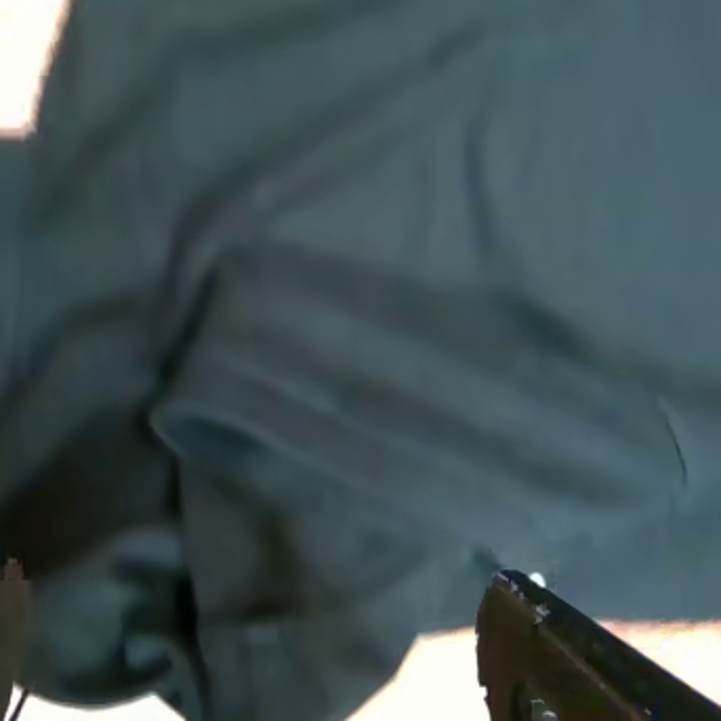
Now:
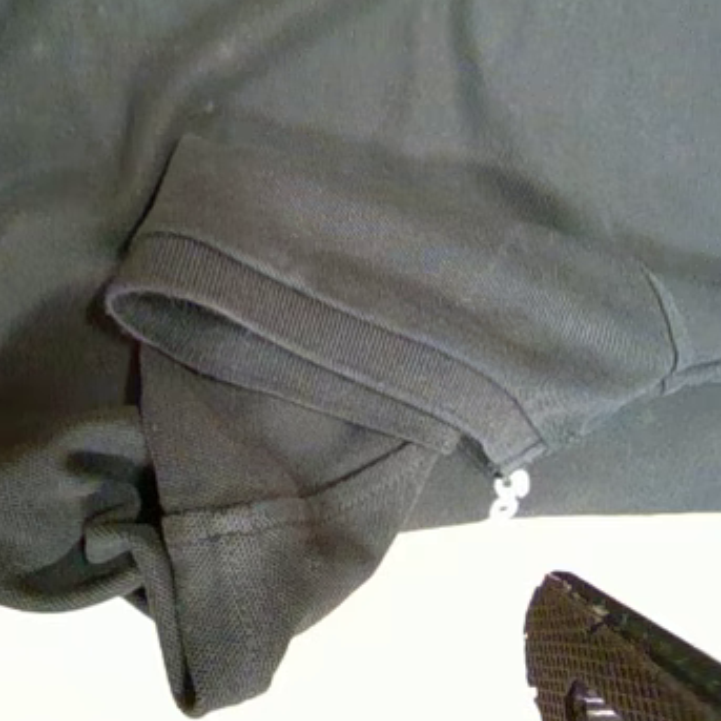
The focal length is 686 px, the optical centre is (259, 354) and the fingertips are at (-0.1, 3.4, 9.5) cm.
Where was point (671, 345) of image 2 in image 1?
[680, 464]
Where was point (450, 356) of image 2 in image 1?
[466, 474]
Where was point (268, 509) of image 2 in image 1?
[293, 620]
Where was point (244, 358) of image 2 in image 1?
[276, 472]
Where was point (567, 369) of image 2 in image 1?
[579, 488]
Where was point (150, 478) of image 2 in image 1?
[187, 588]
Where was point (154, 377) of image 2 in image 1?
[193, 489]
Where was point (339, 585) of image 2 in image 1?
[358, 694]
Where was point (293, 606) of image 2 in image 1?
[315, 713]
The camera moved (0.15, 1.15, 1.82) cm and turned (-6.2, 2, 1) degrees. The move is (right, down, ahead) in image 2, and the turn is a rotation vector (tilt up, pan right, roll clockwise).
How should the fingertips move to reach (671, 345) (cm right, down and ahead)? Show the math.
Match in image 1: (680, 464)
Lens distortion: small
With the camera's turn undone = (680, 464) rotated by (6.2, -2, -1) degrees = (645, 381)
Disparity in y = 381 - 345 = 36 px
Pixels from centre = 381 - 354 = 27 px
Depth = (focal length * move down - pixels from centre * move ahead) / disparity = (686 * 1.15 - 27 * 1.82) / 36 = (788.9 - 49.14) / 36 = 739.76 / 36 = 20.5 cm
Right of the camera = (x - centre x) * depth / focal length = (671 - 259) * 20.5 / 686 = 12.3 cm
Down from the camera = (y - centre y) * depth / focal length = (345 - 354) * 20.5 / 686 = -0.3 cm
From the fingertips = (right, down, depth) - fingertips = (12.3, -0.3, 20.5) - (-0.1, 3.4, 9.5) = (12.4, -3.7, 11.0) cm
Between the fingers? no
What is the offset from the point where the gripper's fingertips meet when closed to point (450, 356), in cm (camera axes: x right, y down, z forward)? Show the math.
Match in image 1: (466, 474)
Lens distortion: small
With the camera's turn undone = (466, 474) rotated by (6.2, -2, -1) degrees = (439, 395)
Disparity in y = 395 - 356 = 39 px
Pixels from centre = 395 - 354 = 41 px
Depth = (focal length * move down - pixels from centre * move ahead) / disparity = (686 * 1.15 - 41 * 1.82) / 39 = (788.9 - 74.62) / 39 = 714.28 / 39 = 18.3 cm
Right of the camera = (x - centre x) * depth / focal length = (450 - 259) * 18.3 / 686 = 5.1 cm
Down from the camera = (y - centre y) * depth / focal length = (356 - 354) * 18.3 / 686 = 0.1 cm
From the fingertips = (right, down, depth) - fingertips = (5.1, 0.1, 18.3) - (-0.1, 3.4, 9.5) = (5.2, -3.3, 8.8) cm
Between the fingers? no
